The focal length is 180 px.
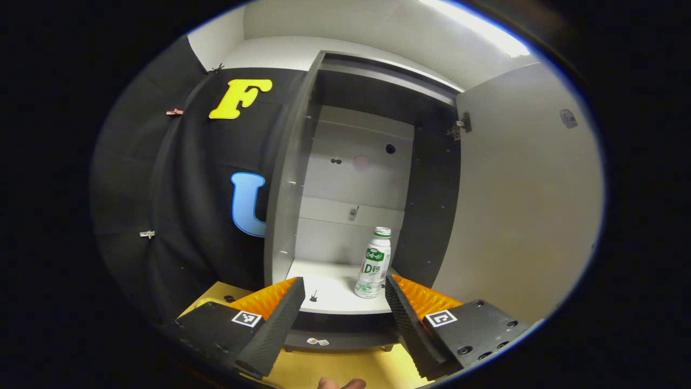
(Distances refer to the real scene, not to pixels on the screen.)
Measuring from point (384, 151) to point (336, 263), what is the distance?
48.3 centimetres

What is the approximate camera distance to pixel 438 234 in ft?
1.209

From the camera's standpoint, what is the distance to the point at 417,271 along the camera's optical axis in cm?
40.9

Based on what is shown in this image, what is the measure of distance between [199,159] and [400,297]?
0.911 metres

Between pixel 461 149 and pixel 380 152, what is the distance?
30.8 centimetres

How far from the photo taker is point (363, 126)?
576 mm

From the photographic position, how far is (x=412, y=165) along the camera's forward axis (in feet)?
1.930

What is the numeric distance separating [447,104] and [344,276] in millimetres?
622

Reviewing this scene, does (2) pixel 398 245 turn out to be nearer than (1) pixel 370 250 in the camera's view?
No

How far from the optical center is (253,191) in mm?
657

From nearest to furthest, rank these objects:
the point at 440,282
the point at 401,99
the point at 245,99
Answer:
the point at 440,282
the point at 401,99
the point at 245,99

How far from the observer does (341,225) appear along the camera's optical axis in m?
0.565

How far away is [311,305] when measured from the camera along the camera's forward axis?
0.290m

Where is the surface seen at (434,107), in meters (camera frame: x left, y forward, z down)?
(-0.254, 0.378, -0.286)

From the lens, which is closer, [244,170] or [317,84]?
[317,84]

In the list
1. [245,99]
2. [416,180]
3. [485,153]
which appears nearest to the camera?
[485,153]

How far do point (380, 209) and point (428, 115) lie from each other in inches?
15.62

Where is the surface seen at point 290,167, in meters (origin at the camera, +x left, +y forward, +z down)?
(0.096, 0.291, -0.060)

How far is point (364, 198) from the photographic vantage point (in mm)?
580

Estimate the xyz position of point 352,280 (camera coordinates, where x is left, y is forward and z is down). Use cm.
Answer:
(-2.5, 44.4, 27.3)

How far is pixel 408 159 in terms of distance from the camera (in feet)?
1.979

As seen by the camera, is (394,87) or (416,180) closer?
(394,87)
